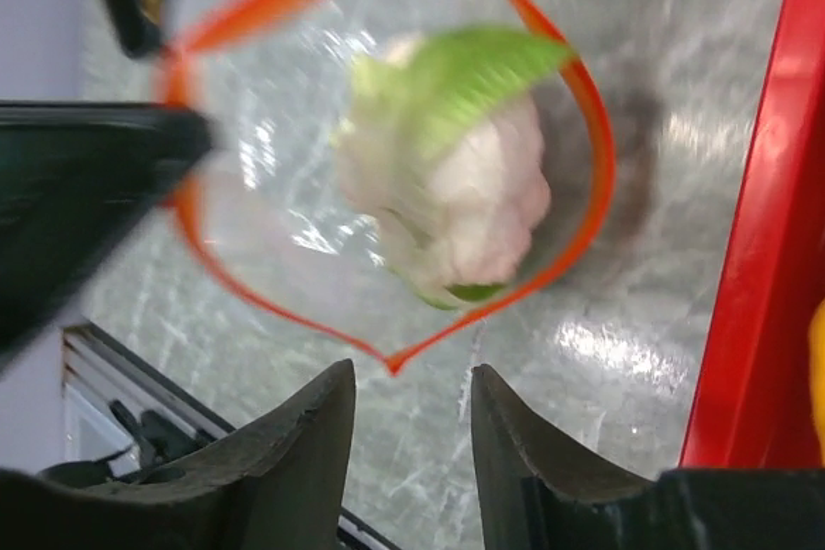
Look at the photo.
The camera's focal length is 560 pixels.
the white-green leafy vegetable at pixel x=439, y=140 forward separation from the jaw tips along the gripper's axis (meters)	0.084
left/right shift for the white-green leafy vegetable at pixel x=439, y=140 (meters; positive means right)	0.008
